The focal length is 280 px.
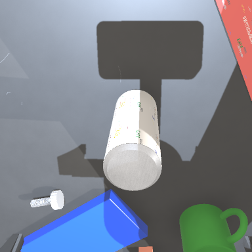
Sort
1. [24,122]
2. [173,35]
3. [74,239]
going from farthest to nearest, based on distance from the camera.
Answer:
[74,239]
[24,122]
[173,35]

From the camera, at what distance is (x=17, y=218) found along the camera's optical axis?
1.580 feet

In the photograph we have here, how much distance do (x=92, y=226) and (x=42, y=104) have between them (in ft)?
0.69

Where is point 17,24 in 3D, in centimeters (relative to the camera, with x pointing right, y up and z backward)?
(-12.5, 11.7, -32.7)

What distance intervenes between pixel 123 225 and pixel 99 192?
64 millimetres

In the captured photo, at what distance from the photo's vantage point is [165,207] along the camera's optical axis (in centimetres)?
44.9

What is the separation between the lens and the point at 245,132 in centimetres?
37.7

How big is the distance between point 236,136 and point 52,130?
251mm

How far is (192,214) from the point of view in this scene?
0.43m

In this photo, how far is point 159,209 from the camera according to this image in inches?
17.83

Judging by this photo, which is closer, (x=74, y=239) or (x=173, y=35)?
(x=173, y=35)

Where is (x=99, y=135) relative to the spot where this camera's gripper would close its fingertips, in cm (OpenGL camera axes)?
(-4.0, 3.9, -26.0)

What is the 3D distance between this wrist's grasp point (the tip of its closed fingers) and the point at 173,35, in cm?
25.1

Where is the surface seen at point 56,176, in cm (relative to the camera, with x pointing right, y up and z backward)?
(-10.7, -7.8, -43.3)

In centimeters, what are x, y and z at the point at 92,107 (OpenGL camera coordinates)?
(-4.4, 2.5, -37.3)

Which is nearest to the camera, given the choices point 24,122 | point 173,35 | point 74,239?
point 173,35

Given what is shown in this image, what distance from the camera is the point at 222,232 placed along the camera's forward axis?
0.40 meters

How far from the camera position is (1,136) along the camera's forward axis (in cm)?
40.3

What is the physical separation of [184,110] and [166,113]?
0.074 ft

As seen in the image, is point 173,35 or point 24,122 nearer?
point 173,35

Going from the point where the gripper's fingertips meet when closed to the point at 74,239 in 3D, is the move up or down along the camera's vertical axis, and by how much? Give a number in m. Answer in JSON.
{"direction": "down", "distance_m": 0.133}

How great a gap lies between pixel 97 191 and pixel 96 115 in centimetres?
13.2

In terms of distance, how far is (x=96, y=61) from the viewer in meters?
0.34

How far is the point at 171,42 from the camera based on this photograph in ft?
1.07

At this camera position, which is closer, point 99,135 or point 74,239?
point 99,135

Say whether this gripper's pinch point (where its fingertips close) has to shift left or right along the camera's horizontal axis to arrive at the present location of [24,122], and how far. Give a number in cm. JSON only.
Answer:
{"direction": "left", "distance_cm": 14.3}

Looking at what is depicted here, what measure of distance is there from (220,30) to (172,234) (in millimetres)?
334
